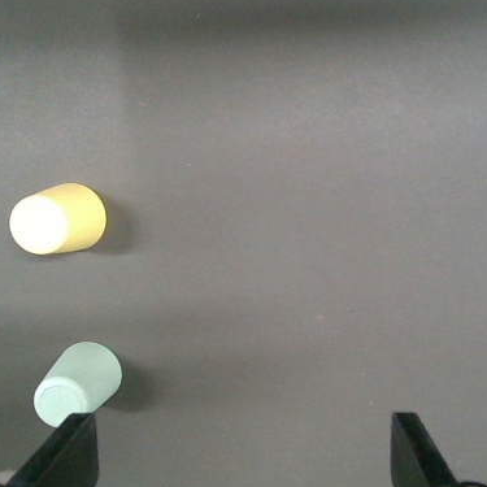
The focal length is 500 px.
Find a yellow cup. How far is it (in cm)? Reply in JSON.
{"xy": [62, 218], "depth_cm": 48.1}
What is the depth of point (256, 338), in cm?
58.9
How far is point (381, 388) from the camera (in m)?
0.600
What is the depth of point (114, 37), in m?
0.532
